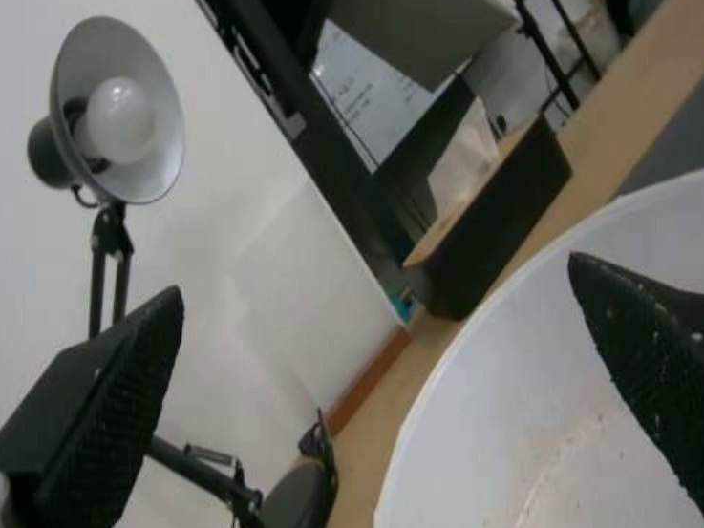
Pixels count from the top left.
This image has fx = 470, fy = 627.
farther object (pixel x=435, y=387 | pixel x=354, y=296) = Pixel x=354, y=296.
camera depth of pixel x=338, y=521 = 52.3 cm.
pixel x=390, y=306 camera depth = 75.8 cm.
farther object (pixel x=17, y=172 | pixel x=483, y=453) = Pixel x=17, y=172.
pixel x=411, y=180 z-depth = 274.9 cm.
